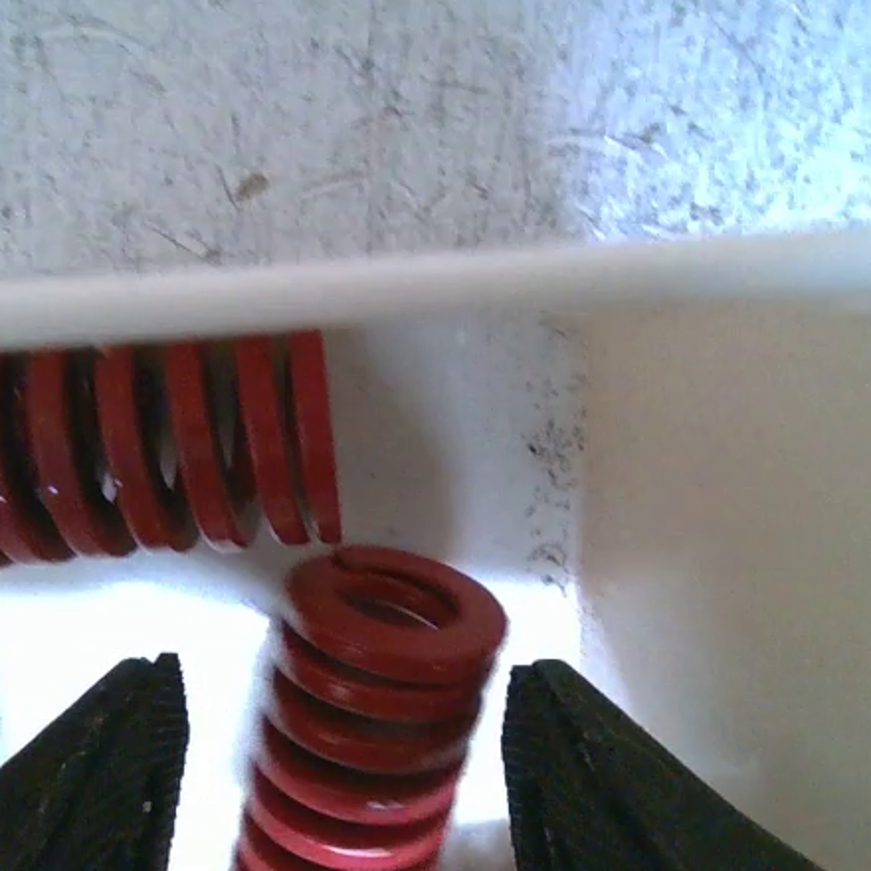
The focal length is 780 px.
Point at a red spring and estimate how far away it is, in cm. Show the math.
Location: (388, 640)
Endpoints: (265, 714), (466, 752)
Size in pixels = √((466 - 265)² + (752 - 714)²) = 205 px
Physical size ≈ 2.7 cm
Depth = focal length × physical size / size in pixels = 780 × 2.7 / 205 = 10.3 cm
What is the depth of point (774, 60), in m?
0.105
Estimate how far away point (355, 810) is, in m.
0.100
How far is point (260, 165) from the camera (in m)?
0.104
